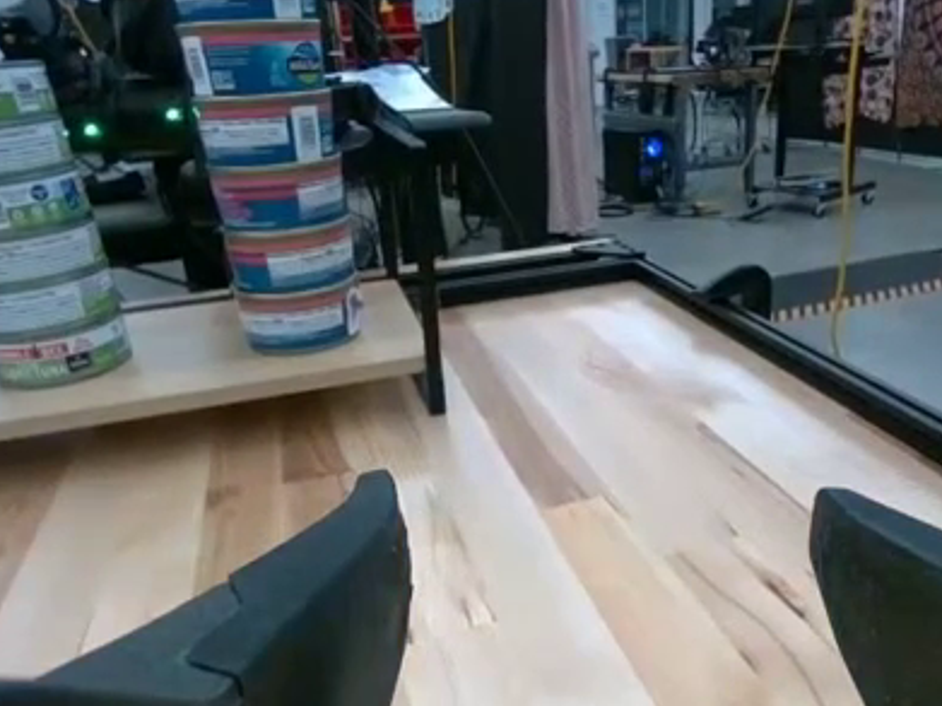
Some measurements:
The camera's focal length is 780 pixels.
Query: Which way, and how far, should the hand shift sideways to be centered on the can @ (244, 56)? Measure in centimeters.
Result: Left by 18.7 cm.
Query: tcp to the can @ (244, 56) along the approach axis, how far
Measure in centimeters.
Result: 39.1 cm.
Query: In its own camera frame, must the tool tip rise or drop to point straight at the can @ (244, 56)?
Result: Up.
